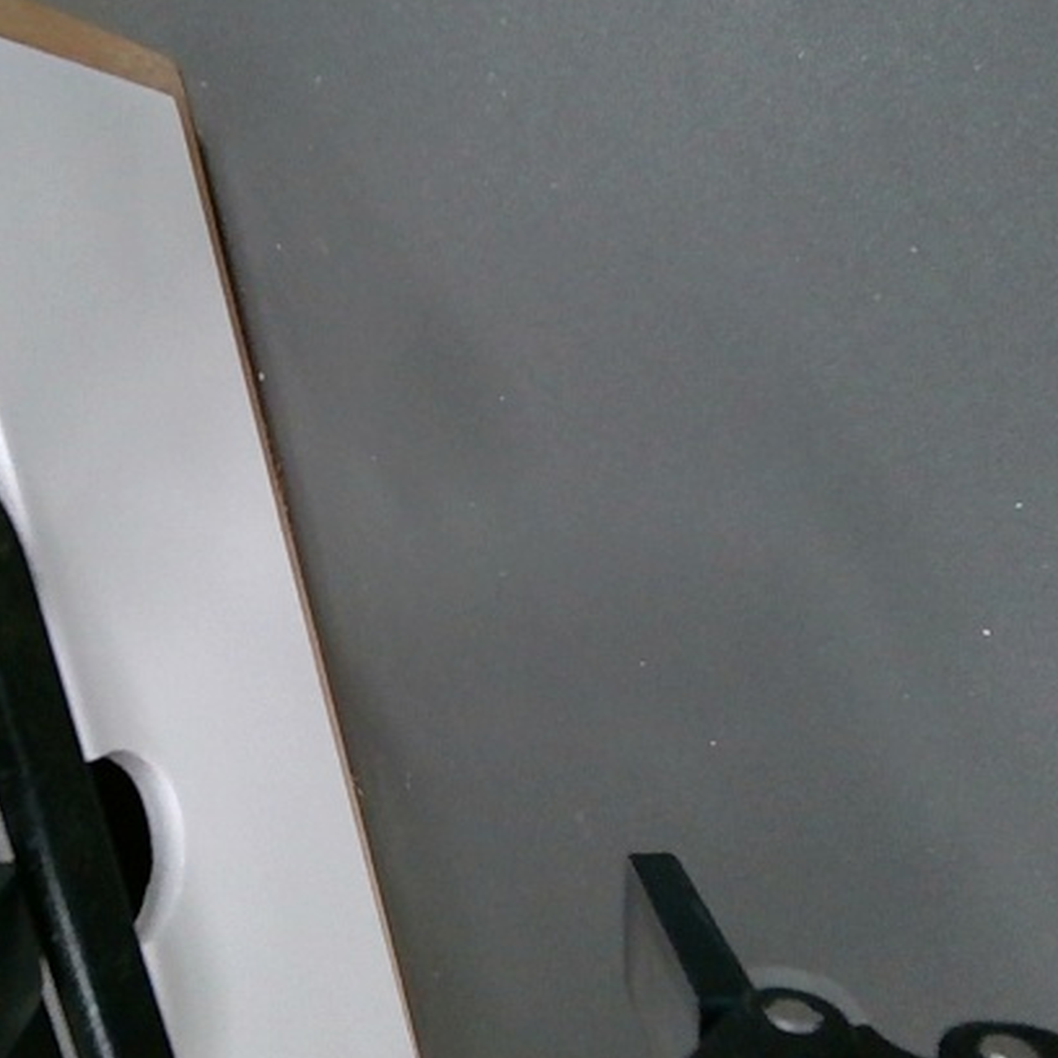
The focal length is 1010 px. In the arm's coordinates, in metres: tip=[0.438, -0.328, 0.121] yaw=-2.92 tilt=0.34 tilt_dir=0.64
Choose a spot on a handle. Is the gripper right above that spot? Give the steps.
Handle: pixel (3, 688)
Where the gripper would land: (506, 660)
Error right in the image: about -0.033 m
Error up in the image: about 0.049 m, after correcting for the viewing angle (in raw pixels, the point is below the landing spot)
Image right, in the arm's axes = (cos(yaw), sin(yaw)) = (cos(-2.92), sin(-2.92)) = (-0.976, -0.220)
Image up, in the arm's axes = (-sin(yaw), cos(yaw)) = (0.220, -0.976)
Move = error right * image right + error up * image up = -0.033 * (-0.976, -0.220) + 0.049 * (0.220, -0.976) = (0.043, -0.041) m
Target = tip + move = (0.438, -0.328) + (0.043, -0.041) = (0.481, -0.369) m
Length of the move = sqrt(0.043^2 + (-0.041)^2) = 0.059 m
Lined up (within 0.02 m)? 0.059 >= 0.02, so no
